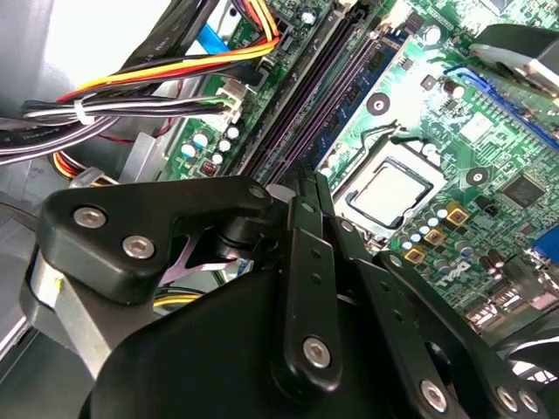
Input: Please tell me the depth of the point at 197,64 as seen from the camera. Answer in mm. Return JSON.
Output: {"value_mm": 127}
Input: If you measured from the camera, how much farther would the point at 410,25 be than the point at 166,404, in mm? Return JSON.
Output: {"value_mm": 90}
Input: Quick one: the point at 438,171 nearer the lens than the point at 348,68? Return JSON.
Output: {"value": false}
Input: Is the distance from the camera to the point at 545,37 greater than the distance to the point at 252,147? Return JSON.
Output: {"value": false}
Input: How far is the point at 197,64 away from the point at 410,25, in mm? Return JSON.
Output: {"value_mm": 88}
